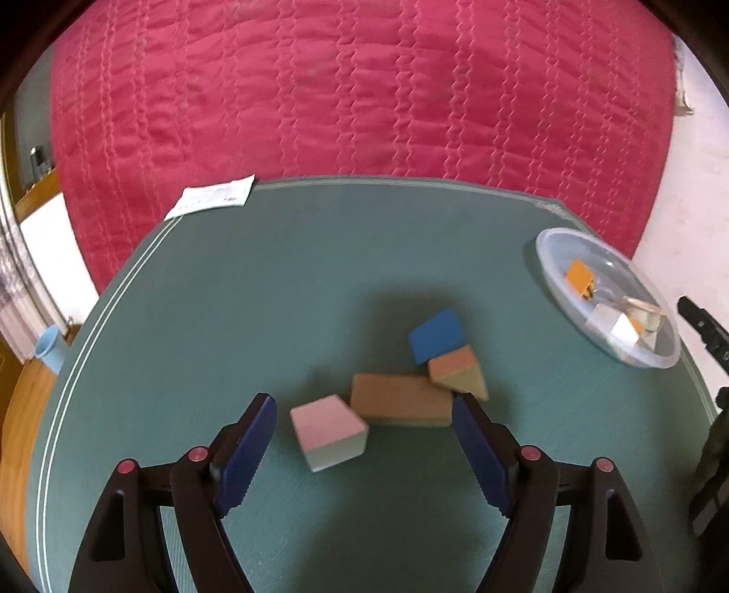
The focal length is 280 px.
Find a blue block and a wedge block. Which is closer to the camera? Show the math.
Blue block: pixel (437, 335), depth ≈ 18.3 cm
Wedge block: pixel (457, 371), depth ≈ 14.9 cm
Depths: 14.9 < 18.3
Closer to the camera: wedge block
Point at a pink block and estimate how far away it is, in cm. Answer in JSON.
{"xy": [327, 431], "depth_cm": 12.2}
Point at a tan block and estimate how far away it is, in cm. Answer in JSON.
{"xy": [401, 403], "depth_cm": 15.0}
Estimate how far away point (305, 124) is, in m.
0.383
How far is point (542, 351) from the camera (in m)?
0.194
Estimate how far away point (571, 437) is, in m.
0.142
